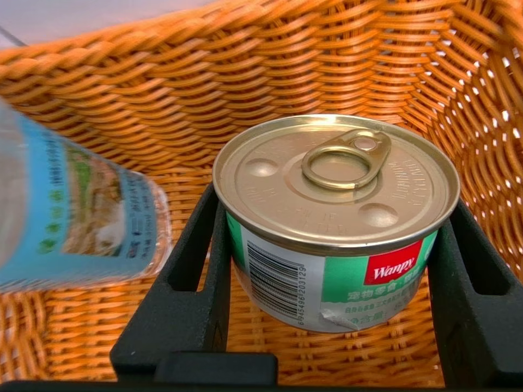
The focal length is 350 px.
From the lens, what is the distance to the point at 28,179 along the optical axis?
11.4 centimetres

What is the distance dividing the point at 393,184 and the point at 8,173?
0.363 feet

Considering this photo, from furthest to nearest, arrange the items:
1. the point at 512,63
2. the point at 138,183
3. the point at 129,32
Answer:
the point at 138,183 → the point at 129,32 → the point at 512,63

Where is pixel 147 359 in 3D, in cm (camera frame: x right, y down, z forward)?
(-2.2, 3.1, 6.9)

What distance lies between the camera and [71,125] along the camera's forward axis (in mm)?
188

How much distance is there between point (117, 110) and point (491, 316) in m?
0.18

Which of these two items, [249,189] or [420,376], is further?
[420,376]

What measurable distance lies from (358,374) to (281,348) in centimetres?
4.1

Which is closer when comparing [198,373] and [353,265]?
[198,373]

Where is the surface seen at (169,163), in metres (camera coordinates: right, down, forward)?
(-0.054, -0.019, 0.216)

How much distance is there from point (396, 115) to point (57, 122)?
17.6 cm

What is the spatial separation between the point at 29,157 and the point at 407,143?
0.12m

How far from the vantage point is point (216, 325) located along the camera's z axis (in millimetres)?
83

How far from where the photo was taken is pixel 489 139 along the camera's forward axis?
0.473 ft

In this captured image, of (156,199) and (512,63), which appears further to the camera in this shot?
(156,199)

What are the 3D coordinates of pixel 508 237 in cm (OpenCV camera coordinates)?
(10.2, 1.7, 13.7)

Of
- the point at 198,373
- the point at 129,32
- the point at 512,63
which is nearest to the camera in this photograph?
the point at 198,373

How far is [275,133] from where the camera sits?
12.2 centimetres

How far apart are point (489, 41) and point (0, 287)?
197mm

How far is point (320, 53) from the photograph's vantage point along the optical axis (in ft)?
0.52

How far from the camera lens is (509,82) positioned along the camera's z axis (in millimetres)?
127

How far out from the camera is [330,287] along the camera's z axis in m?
0.09

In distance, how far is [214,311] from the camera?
8.0 centimetres
